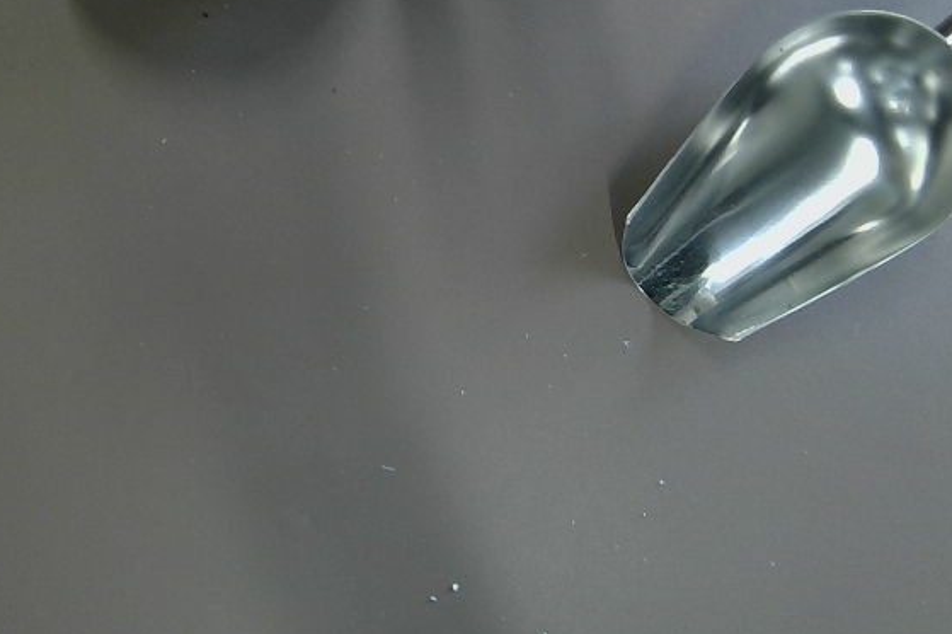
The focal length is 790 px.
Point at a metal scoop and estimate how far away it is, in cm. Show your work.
Position in the image: (808, 181)
Endpoints: (775, 43), (896, 255)
Size in pixels = sqrt((896 - 775)^2 + (255 - 43)^2) = 244 px
Real size: about 9.6 cm
Distance from the camera = focal length * real size / size in pixels = 790 * 9.6 / 244 = 31.1 cm
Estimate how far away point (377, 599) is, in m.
0.348
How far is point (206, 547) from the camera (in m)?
0.349
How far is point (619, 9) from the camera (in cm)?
34.3
